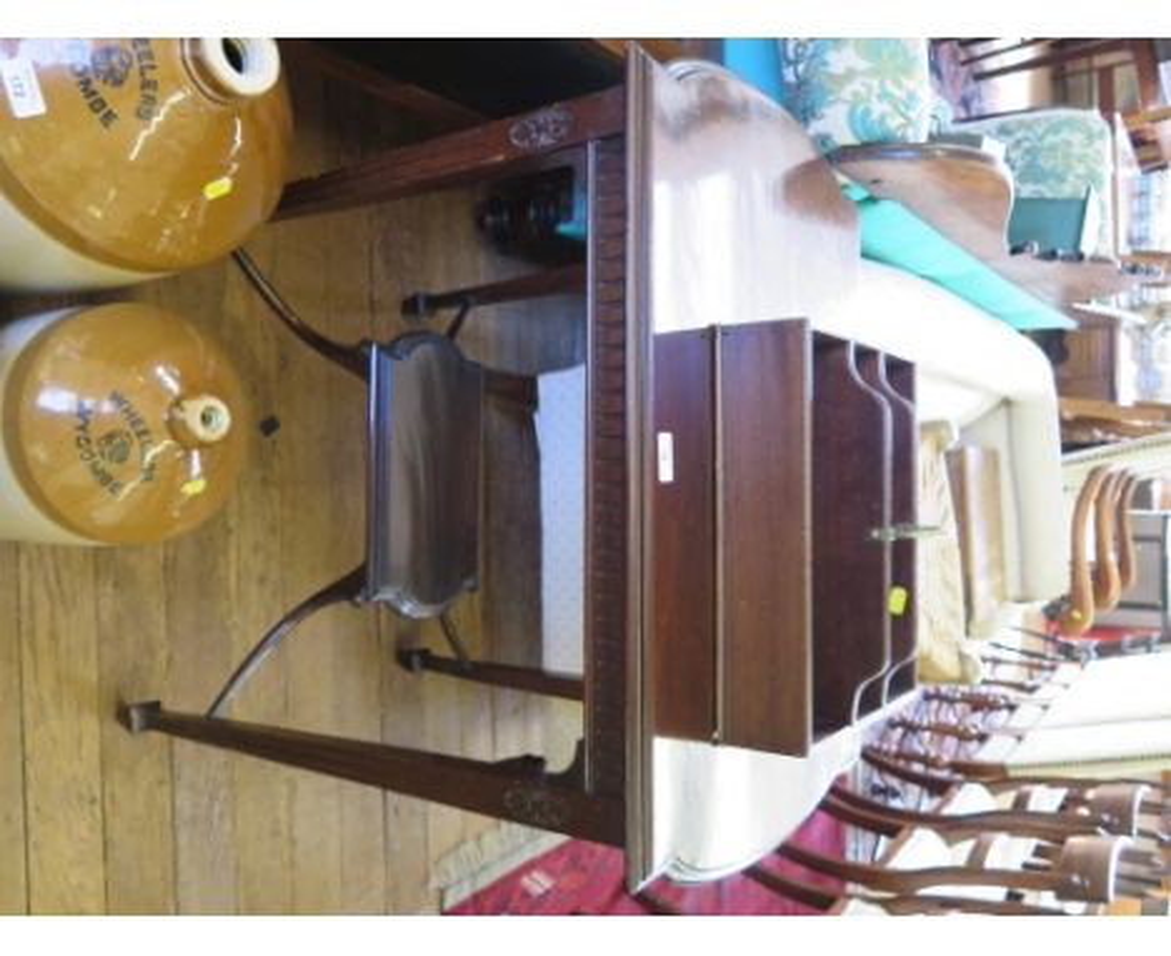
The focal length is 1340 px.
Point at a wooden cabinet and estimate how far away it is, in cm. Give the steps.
Location: (781, 536)
Edge pixels: (776, 752), (786, 321)
Apparent size = √((786 - 776)² + (752 - 321)²) = 431 px
Actual size ≈ 43.7 cm
Distance from the camera = focal length × actual size / apparent size = 1340 × 43.7 / 431 = 135.9 cm
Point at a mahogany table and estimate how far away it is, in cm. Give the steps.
Location: (686, 484)
Edge pixels: (671, 874), (694, 63)
Apparent size = √((694 - 671)² + (874 - 63)²) = 811 px
Actual size ≈ 82.1 cm
Distance from the camera = focal length × actual size / apparent size = 1340 × 82.1 / 811 = 135.7 cm
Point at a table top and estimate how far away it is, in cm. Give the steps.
Location: (679, 281)
Edge pixels: (709, 874), (724, 71)
Apparent size = √((724 - 709)² + (874 - 71)²) = 803 px
Actual size ≈ 86.1 cm
Distance from the camera = focal length × actual size / apparent size = 1340 × 86.1 / 803 = 143.7 cm
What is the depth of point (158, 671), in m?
1.744
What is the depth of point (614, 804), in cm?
126.1
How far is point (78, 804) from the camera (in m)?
1.659
